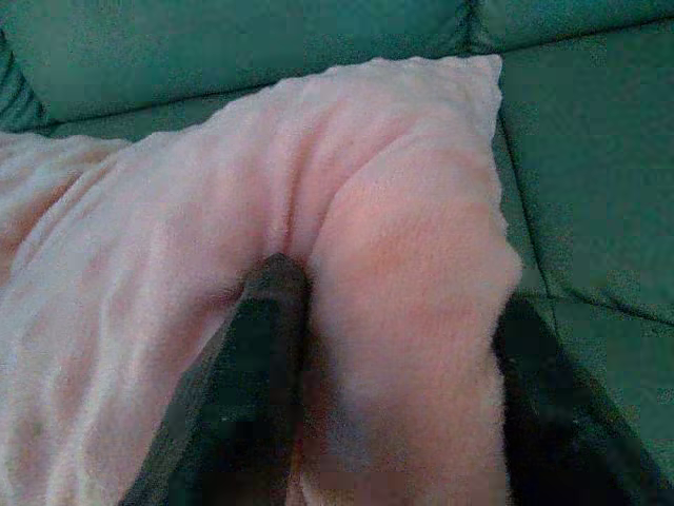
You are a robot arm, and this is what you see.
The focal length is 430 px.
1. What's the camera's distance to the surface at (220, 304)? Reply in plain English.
The estimated depth of the surface at (220, 304) from the camera is 9.1cm.
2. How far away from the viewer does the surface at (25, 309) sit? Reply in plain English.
Seen from the camera, the surface at (25, 309) lies at a depth of 10.6cm.
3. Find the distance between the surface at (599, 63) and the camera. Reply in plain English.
The depth of the surface at (599, 63) is 38.1cm.
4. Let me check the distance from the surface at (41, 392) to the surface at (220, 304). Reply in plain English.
The direct distance between the surface at (41, 392) and the surface at (220, 304) works out to 3.9cm.
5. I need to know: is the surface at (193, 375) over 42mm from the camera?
yes
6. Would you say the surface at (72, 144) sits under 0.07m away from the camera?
no
